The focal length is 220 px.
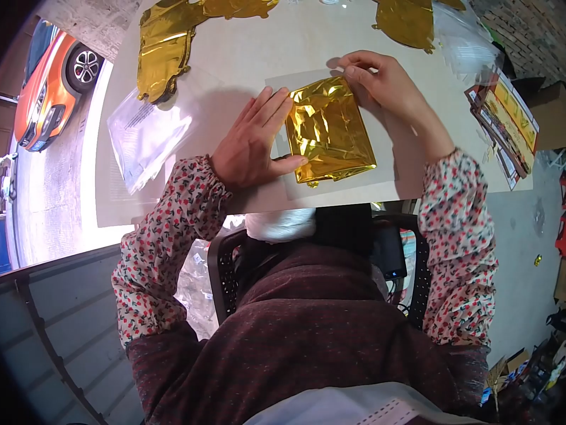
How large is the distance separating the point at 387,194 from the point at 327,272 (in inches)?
6.57

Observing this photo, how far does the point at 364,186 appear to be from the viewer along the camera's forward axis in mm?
290

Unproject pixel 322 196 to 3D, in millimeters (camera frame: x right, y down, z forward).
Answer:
(55, -23, 297)

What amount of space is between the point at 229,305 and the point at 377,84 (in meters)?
0.52

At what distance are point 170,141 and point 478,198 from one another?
462 mm

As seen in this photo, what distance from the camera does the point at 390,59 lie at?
0.649 ft

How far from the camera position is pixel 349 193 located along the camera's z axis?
294mm

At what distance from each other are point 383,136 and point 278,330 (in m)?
0.30

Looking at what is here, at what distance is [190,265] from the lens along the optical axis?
122.8 centimetres

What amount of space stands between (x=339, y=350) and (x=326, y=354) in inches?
0.63

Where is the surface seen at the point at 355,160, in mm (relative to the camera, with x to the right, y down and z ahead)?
(97, -70, 274)

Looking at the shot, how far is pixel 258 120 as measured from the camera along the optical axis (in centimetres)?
26.7

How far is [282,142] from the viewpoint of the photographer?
0.30 metres

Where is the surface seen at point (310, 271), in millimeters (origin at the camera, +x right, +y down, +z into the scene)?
(46, 104, 369)

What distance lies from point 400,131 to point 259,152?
0.687 ft

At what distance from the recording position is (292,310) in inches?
10.64

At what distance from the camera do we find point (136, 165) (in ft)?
1.05

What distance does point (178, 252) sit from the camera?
0.27 meters
